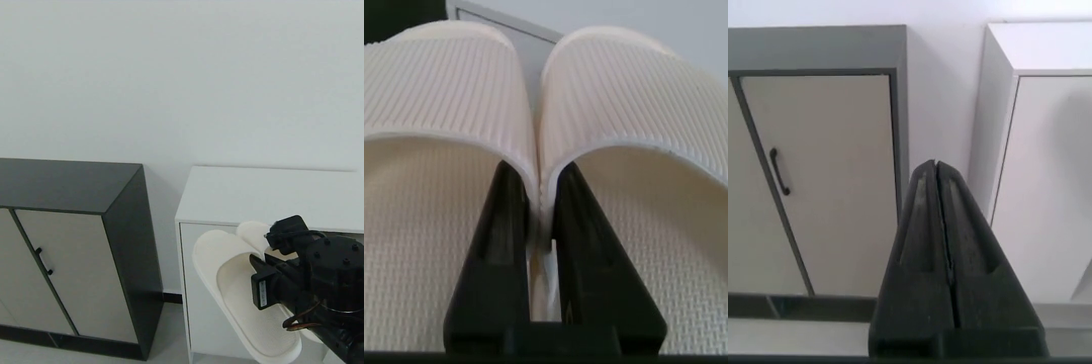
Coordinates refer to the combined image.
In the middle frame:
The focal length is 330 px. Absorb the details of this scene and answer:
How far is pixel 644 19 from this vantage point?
359 mm

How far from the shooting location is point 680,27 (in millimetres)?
356

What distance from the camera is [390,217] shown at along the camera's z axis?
0.496ft

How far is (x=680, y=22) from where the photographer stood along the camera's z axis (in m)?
0.362

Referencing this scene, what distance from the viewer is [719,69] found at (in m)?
0.323

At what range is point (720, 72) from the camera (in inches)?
12.61
